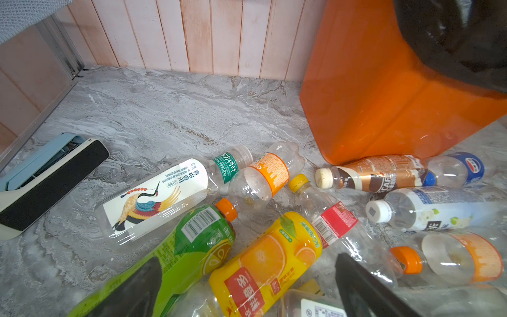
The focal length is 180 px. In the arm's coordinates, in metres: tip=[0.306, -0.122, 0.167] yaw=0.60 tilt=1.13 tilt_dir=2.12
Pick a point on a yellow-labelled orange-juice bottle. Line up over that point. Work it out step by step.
Yellow-labelled orange-juice bottle: pixel (263, 263)
Going straight down, the gripper lands at: (237, 286)
Gap right in the image: about 0.027 m
Gap up in the image: about 0.019 m
Image right, in the arm's axes = (cos(yaw), sin(yaw)) = (cos(0.60), sin(0.60)) = (0.825, 0.565)
Image up, in the arm's axes = (-sin(yaw), cos(yaw)) = (-0.565, 0.825)
Move = gap right * image right + gap up * image up = 0.027 * (0.825, 0.565) + 0.019 * (-0.565, 0.825) = (0.012, 0.031) m
New position = tip + move = (0.306, -0.122) + (0.012, 0.031) = (0.318, -0.091) m
Distance to move = sqrt(0.012^2 + 0.031^2) = 0.033 m
Already lined up (within 0.02 m)? 0.033 >= 0.02, so no
